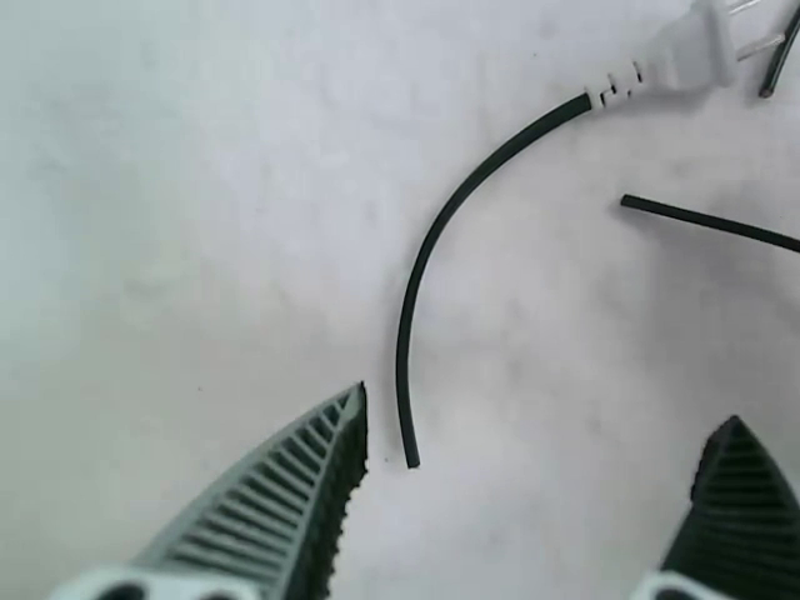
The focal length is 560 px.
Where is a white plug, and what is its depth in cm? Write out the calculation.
Position in the image: (693, 56)
Endpoints: (659, 32), (705, 89)
Size in pixels = sqrt((705 - 659)**2 + (89 - 32)**2) = 73 px
Real size ~ 2.1 cm
Distance = focal length * real size / size in pixels = 560 * 2.1 / 73 = 16.1 cm
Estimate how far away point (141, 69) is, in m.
0.180
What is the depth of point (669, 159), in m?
0.161
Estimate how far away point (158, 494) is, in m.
0.169
